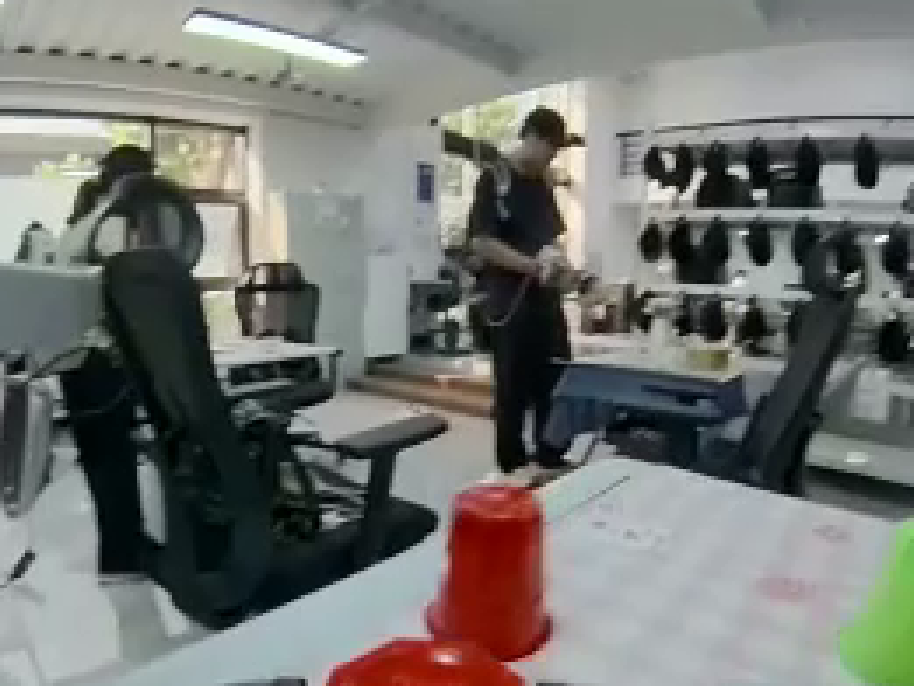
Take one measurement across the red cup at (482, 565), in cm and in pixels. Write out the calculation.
Real size ≈ 4.8 cm
Opposite edges: (449, 557), (541, 580)
Apparent size = √((541 - 449)² + (580 - 557)²) = 95 px
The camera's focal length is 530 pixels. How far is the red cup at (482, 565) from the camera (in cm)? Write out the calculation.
Distance = focal length × real size / apparent size = 530 × 4.8 / 95 = 26.8 cm
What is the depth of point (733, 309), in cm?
263.2
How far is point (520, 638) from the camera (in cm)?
26.0
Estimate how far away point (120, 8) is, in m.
2.607
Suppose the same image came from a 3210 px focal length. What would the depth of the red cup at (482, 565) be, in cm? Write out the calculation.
Distance = focal length × real size / apparent size = 3210 × 4.8 / 95 = 162.2 cm
